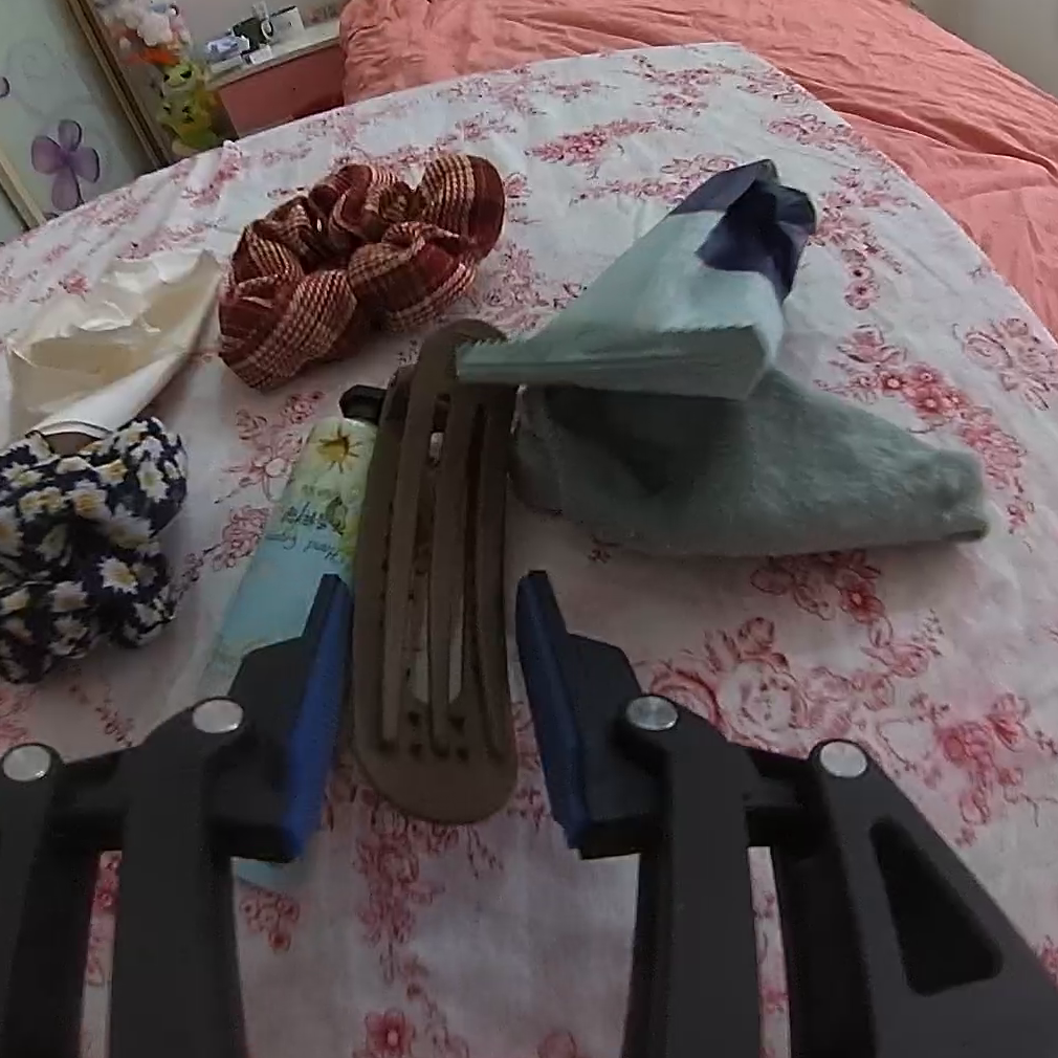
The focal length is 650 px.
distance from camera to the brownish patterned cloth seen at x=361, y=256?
0.180 meters.
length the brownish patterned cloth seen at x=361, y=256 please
0.094 meters.
